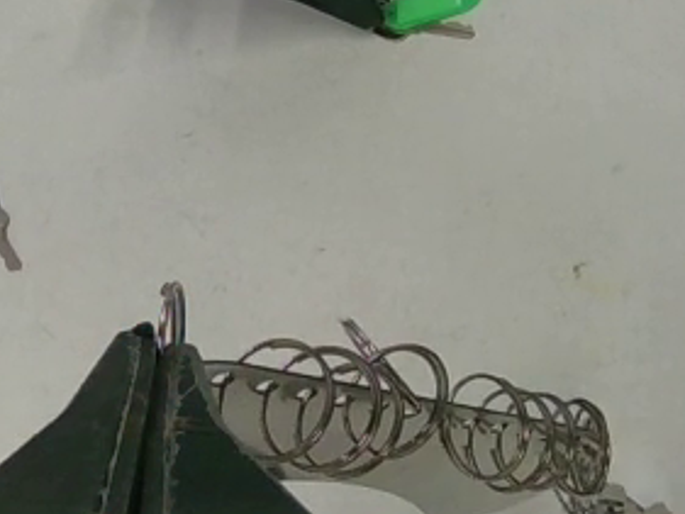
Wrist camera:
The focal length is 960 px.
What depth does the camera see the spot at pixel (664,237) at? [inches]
15 inches
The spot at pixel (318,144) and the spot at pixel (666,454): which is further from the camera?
the spot at pixel (318,144)
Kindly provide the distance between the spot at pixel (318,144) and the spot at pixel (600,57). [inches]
5 inches
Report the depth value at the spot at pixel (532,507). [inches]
15 inches
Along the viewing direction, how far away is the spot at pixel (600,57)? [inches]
17 inches
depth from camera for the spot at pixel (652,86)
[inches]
17 inches
